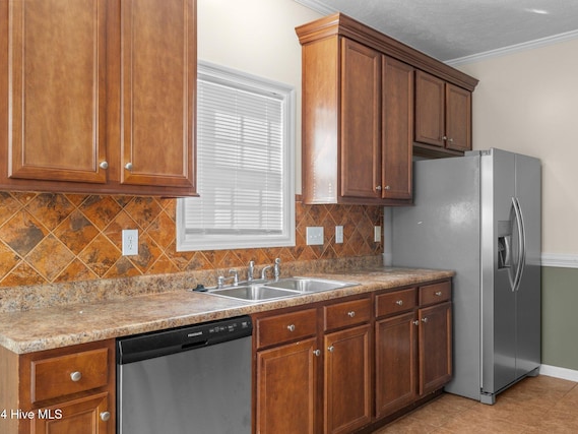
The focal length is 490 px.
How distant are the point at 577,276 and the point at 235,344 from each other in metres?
3.10

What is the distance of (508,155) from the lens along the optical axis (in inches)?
140

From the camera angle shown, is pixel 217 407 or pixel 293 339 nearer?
pixel 217 407

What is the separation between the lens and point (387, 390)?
2968 mm

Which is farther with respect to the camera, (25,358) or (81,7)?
(81,7)

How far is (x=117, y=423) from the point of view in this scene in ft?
5.62

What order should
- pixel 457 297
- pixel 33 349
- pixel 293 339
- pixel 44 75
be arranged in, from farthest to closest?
pixel 457 297, pixel 293 339, pixel 44 75, pixel 33 349

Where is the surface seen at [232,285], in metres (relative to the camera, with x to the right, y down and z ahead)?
(-0.33, 0.39, 2.81)

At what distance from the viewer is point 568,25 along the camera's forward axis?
12.3 ft

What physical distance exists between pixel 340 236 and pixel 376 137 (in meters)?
0.77

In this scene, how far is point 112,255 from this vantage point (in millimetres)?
2346

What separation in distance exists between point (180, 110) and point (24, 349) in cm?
118

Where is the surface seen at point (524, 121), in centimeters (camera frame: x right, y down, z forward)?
(202, -82, 416)

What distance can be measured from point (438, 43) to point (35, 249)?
3.49m

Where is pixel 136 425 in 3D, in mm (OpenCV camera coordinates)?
(-544, 744, 1754)

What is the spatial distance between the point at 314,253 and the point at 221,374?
4.92 ft

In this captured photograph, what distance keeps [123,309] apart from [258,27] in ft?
6.28

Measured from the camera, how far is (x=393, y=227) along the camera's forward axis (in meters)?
3.93

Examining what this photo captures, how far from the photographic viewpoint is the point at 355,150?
126 inches

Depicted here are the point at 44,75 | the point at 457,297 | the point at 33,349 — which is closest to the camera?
the point at 33,349

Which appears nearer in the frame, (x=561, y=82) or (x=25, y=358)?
(x=25, y=358)

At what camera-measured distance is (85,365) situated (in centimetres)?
164

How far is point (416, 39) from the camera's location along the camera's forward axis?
13.2 feet
